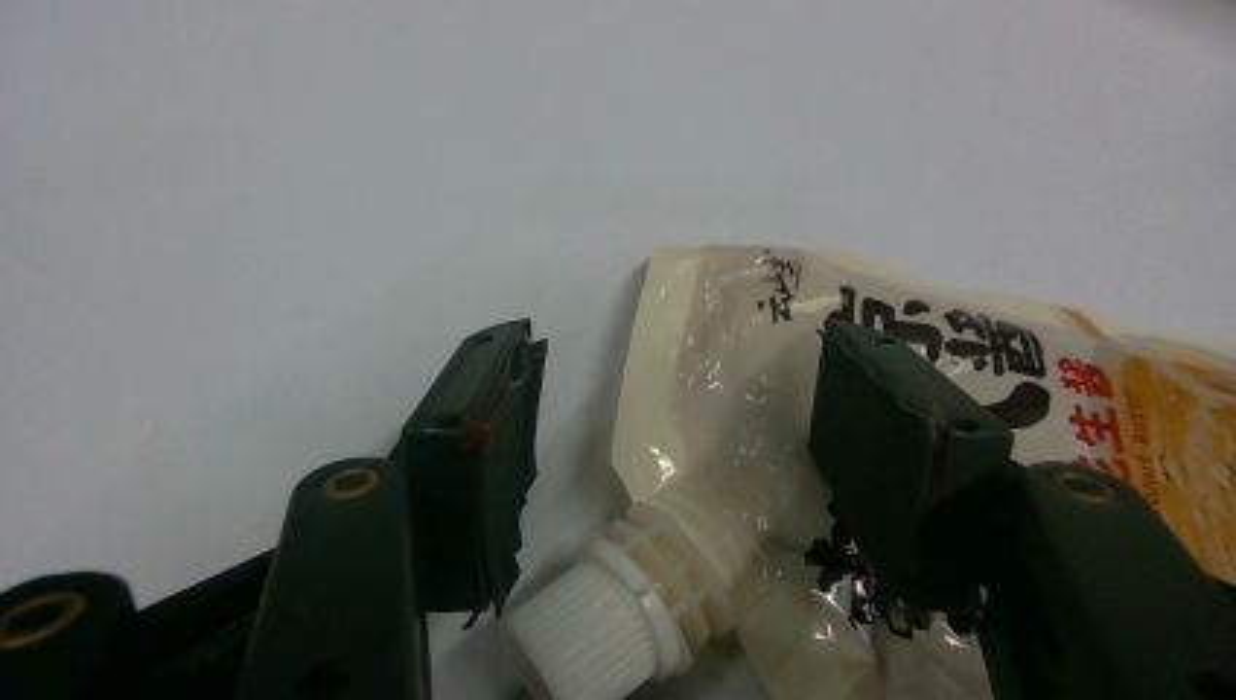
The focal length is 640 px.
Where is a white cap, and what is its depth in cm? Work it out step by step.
Position in the image: (599, 640)
Opposite edges: (521, 658), (657, 598)
Size in the image = √((657 - 521)² + (658 - 598)²) = 149 px
Actual size ≈ 1.9 cm
Distance = focal length · actual size / size in the image = 640 · 1.9 / 149 = 8.2 cm
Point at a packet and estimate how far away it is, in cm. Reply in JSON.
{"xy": [1109, 395], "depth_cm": 10.2}
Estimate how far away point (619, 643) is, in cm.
8.3
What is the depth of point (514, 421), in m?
0.08
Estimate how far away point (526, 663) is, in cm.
8.4
